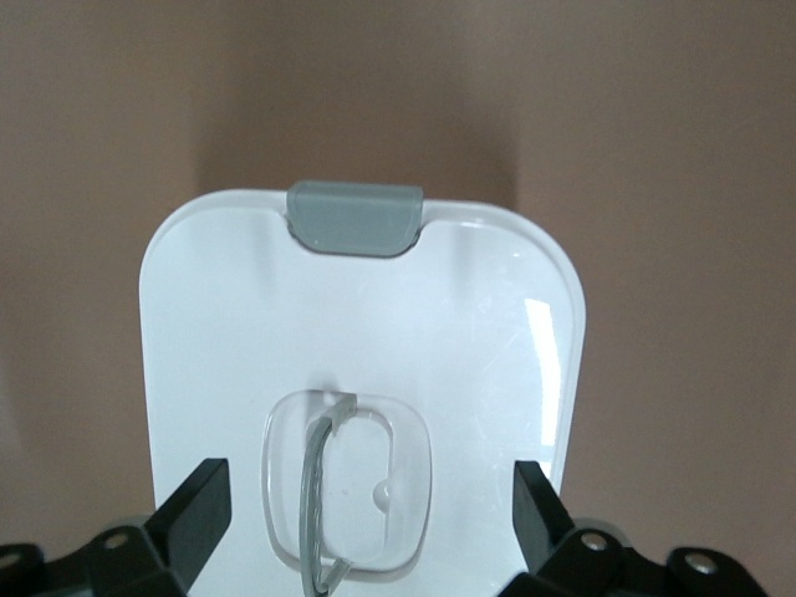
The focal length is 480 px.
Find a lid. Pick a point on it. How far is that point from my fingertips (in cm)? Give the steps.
Where the fingertips would meet: pixel (371, 486), depth: about 16.4 cm
Lid: pixel (399, 366), depth: about 25.2 cm
Forward = object depth - fingertip depth = 25.2 - 16.4 = 8.8 cm
Right of the fingertips: about 0.9 cm
Down from the fingertips: about -3.0 cm
Total distance = sqrt(forward^2 + right^2 + down^2) = sqrt(8.8^2 + 0.9^2 + (-3.0)^2) = 9.3 cm
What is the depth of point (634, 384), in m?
0.40
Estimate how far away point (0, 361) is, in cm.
44.4
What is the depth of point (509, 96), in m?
0.35
